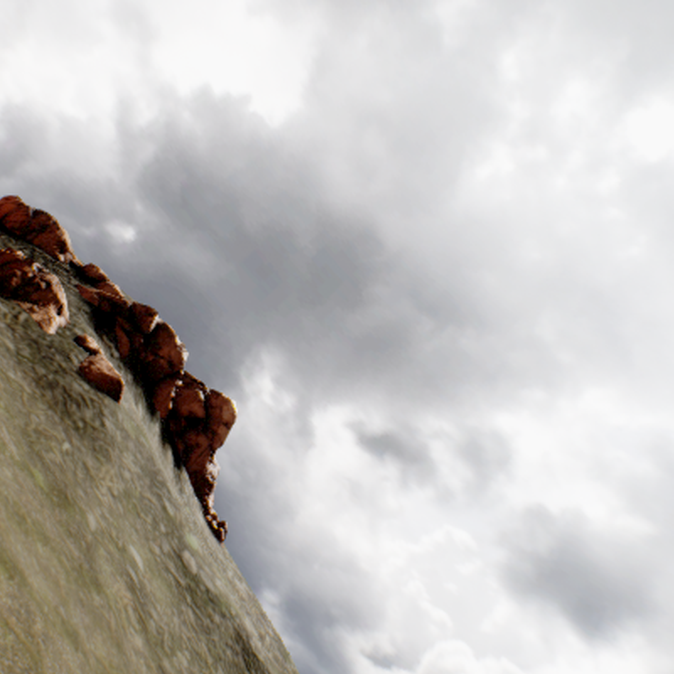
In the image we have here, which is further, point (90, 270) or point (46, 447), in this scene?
point (90, 270)

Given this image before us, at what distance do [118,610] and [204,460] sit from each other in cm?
3260

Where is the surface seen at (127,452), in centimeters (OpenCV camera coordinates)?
(-1091, 574, 2742)

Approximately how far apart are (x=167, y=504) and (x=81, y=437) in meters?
7.24

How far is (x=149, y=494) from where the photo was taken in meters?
27.5

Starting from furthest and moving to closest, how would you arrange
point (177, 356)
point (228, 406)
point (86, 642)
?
1. point (228, 406)
2. point (177, 356)
3. point (86, 642)

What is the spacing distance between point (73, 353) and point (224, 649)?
16627 millimetres

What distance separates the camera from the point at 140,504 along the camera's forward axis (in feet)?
85.0

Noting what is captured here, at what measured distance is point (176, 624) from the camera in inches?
865

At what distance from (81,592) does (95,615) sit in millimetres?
732

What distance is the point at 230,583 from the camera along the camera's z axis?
39402mm

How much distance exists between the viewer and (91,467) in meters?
22.9

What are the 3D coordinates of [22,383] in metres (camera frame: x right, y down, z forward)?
(-13.63, 1.91, 22.40)

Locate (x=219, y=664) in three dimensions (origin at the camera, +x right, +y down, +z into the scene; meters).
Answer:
(-5.11, 13.45, 23.62)

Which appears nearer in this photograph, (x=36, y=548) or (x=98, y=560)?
(x=36, y=548)

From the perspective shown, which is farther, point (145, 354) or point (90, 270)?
point (90, 270)

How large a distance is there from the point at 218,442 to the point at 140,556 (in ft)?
90.4

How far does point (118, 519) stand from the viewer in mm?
22390

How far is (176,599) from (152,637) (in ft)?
14.9

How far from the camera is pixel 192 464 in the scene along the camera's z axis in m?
48.6

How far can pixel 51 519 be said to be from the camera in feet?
53.0

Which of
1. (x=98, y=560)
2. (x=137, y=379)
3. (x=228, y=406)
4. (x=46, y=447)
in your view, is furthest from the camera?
(x=228, y=406)

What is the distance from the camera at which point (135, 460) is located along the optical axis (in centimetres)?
2797
